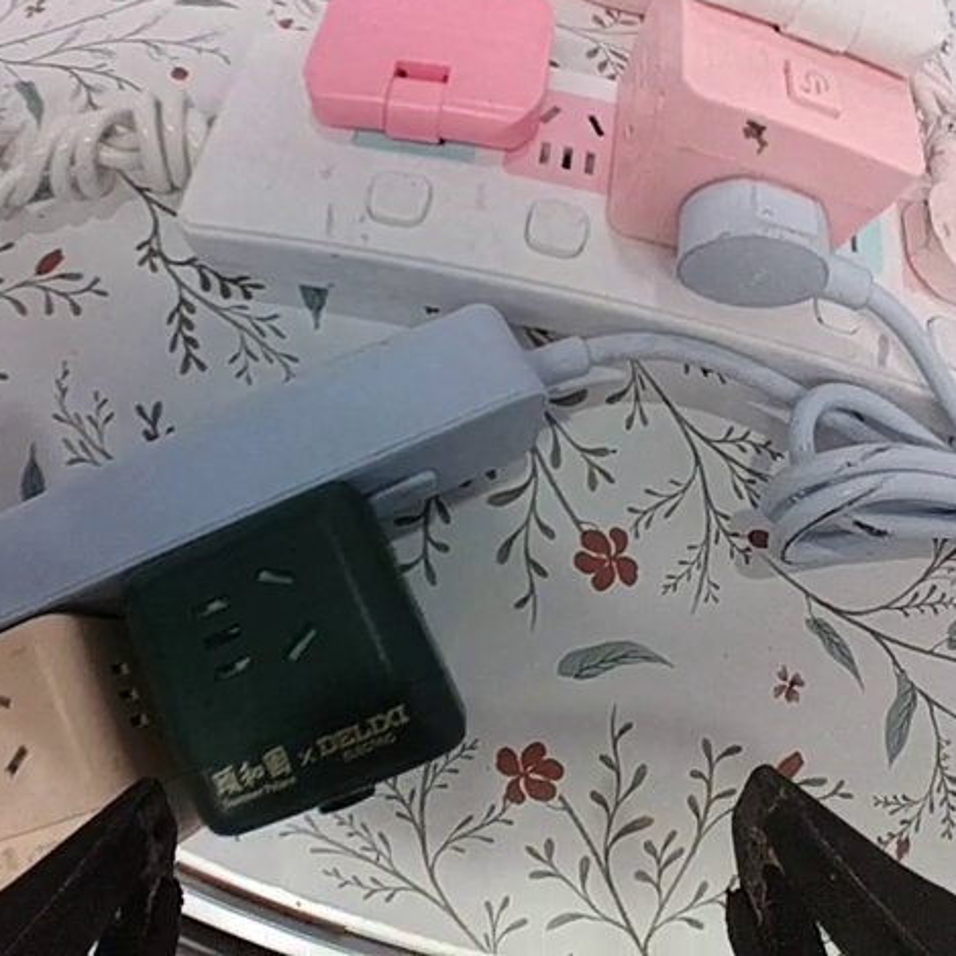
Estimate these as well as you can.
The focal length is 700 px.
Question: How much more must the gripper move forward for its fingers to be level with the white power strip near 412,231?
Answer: 0.117 m

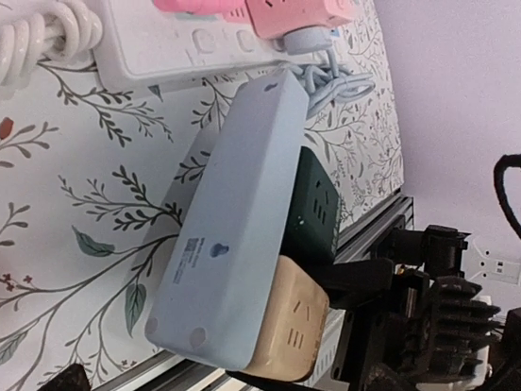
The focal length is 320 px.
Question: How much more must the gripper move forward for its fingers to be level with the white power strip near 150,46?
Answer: 0.113 m

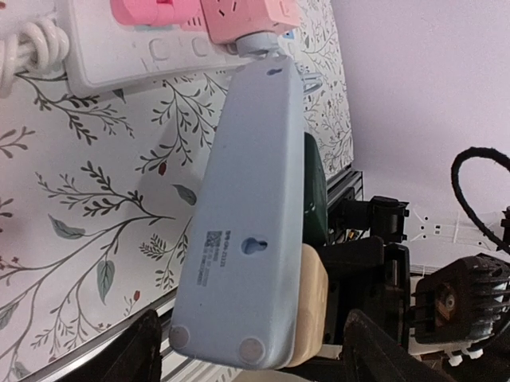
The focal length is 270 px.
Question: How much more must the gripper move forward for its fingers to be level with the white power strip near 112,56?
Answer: 0.097 m

